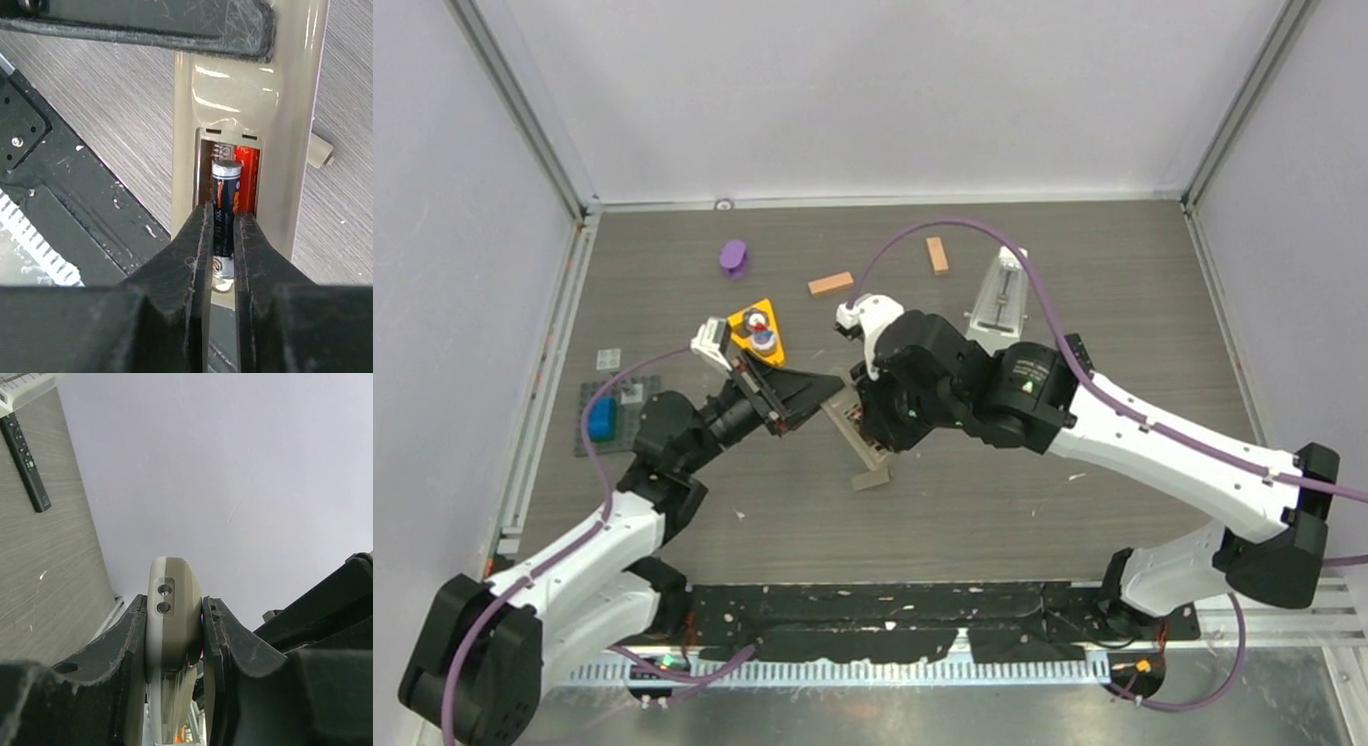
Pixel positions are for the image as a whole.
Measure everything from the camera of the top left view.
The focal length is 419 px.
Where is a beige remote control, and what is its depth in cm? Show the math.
Pixel: (298, 81)
Endpoints: (172, 90), (313, 110)
Size in pixels = sqrt((313 - 172)^2 + (110 - 90)^2) = 142 px
Physical size: about 4.8 cm
Depth = focal length * physical size / size in pixels = 419 * 4.8 / 142 = 14.2 cm
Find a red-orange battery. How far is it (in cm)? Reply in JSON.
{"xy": [250, 179], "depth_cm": 14.6}
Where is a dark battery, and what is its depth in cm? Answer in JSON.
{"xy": [226, 189], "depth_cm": 14.2}
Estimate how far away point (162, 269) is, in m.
0.088
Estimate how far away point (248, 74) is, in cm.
13.3
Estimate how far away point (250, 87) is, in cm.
13.4
